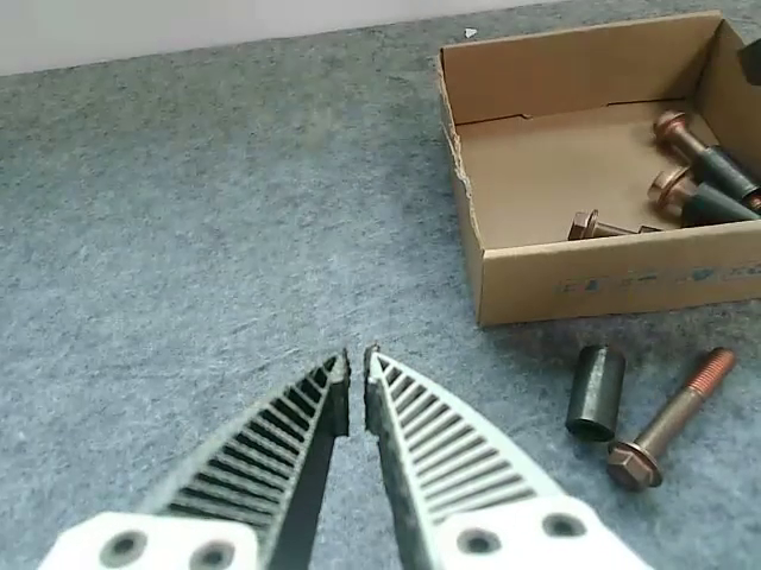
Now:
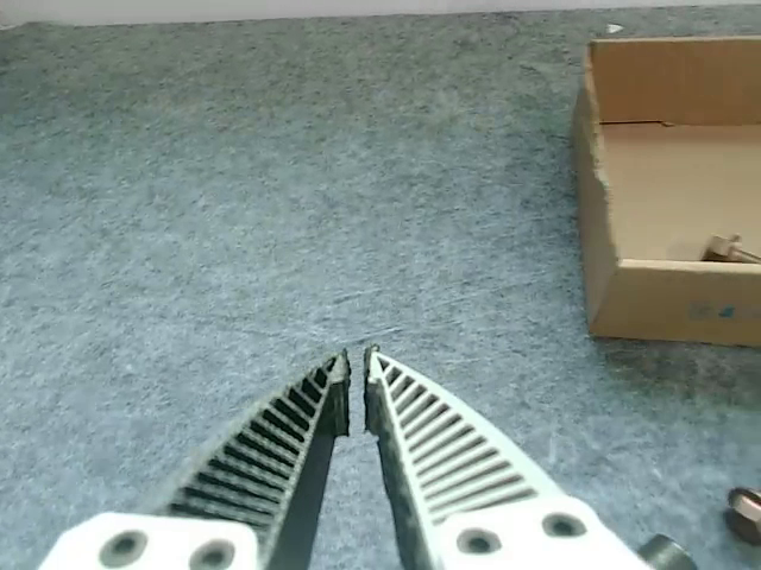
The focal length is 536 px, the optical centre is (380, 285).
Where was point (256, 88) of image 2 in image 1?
[129, 128]
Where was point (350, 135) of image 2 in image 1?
[230, 164]
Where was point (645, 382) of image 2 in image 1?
[533, 363]
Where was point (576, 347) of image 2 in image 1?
[467, 339]
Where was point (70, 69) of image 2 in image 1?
out of view
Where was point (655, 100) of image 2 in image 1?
[511, 96]
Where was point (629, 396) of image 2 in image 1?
[520, 378]
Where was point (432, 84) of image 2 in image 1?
[306, 104]
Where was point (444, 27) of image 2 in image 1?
[313, 47]
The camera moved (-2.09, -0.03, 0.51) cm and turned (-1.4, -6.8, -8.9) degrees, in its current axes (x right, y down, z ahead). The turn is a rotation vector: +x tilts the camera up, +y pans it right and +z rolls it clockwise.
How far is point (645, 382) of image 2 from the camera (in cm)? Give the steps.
In image 1: (533, 363)
Lens distortion: small
Corrected for the turn = (533, 363) rotated by (1.4, 6.8, 8.9) degrees = (590, 381)
Disparity in x = 590 − 645 = -55 px
Pixels from centre = 590 − 380 = 210 px
Depth = (focal length × move right − pixels from centre × move ahead) ÷ disparity = (536 × (-2.09) − 210 × 0.51) ÷ (-55) = (-1120.24 − 107.1) ÷ (-55) = -1227.34 ÷ (-55) = 22.3 cm
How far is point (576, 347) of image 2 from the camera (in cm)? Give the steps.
In image 1: (467, 339)
Lens distortion: small
Corrected for the turn = (467, 339) rotated by (1.4, 6.8, 8.9) degrees = (525, 345)
Disparity in x = 525 − 576 = -51 px
Pixels from centre = 525 − 380 = 145 px
Depth = (focal length × move right − pixels from centre × move ahead) ÷ disparity = (536 × (-2.09) − 145 × 0.51) ÷ (-51) = (-1120.24 − 73.95) ÷ (-51) = -1194.19 ÷ (-51) = 23.4 cm
